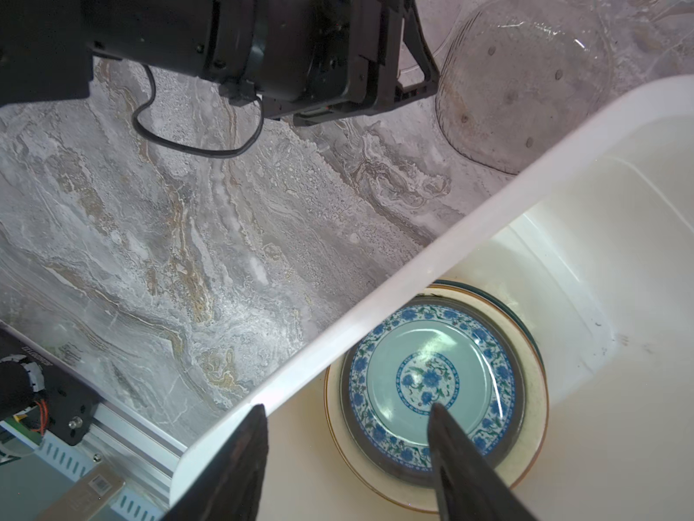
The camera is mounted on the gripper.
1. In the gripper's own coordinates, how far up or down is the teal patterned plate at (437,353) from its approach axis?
down 3.9 inches
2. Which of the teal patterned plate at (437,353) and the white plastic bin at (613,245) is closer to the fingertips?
teal patterned plate
